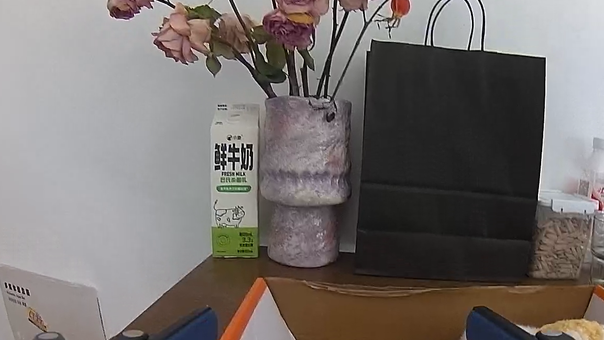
1. Which is more compact in actual size, the milk carton at <233, 214> or the black paper bag at <451, 121>?
the milk carton
2. To get to the milk carton at <233, 214>, what vertical direction in the photo does the black paper bag at <451, 121> need to move in?
down
3. In the frame, is the milk carton at <233, 214> to the right or to the left of the black paper bag at <451, 121>?
left
